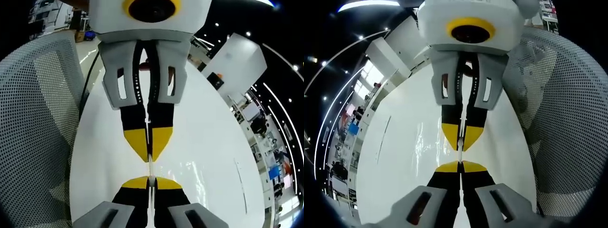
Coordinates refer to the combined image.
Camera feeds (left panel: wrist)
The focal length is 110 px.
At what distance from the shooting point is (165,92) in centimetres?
10.3

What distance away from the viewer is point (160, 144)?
0.118 m

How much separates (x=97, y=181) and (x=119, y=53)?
170mm

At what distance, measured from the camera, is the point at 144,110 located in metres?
0.109

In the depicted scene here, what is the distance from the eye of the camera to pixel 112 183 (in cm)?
13.8

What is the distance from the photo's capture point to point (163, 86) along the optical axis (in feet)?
0.331

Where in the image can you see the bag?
(151, 169)

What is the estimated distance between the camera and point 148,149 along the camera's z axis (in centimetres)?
12.1

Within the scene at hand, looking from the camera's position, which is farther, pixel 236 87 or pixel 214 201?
pixel 236 87

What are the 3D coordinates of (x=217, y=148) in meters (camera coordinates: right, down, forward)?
(0.249, 0.127, 0.348)

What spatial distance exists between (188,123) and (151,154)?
0.259m

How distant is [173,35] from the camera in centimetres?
7.1

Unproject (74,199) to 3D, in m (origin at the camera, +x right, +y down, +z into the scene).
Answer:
(-0.111, 0.117, 0.089)

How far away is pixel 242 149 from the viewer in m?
0.524

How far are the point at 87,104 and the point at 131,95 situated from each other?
161 millimetres

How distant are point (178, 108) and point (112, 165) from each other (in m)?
0.290

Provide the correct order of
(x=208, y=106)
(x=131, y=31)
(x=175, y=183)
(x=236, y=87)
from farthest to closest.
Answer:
(x=236, y=87)
(x=208, y=106)
(x=175, y=183)
(x=131, y=31)

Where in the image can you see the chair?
(31, 120)

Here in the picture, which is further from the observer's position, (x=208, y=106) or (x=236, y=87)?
(x=236, y=87)
